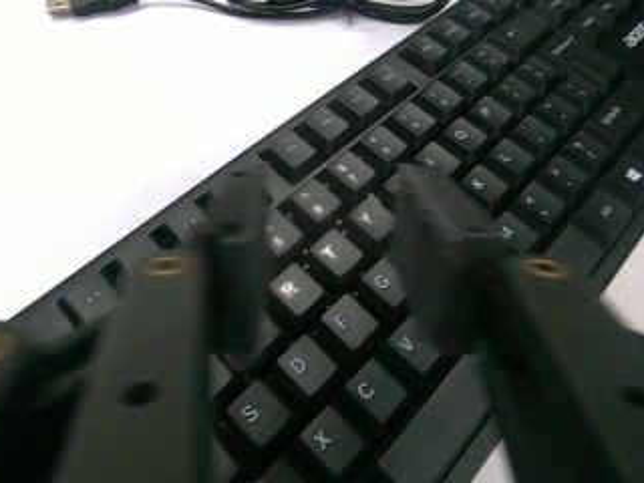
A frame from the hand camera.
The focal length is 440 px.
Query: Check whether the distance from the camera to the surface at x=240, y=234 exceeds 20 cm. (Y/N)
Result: N.
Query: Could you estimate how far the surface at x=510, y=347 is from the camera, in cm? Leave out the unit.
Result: 7.5
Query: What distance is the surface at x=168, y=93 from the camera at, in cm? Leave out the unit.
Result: 20.1
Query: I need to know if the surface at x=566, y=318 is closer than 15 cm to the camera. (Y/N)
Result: Y.
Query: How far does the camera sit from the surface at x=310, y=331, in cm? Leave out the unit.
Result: 13.7
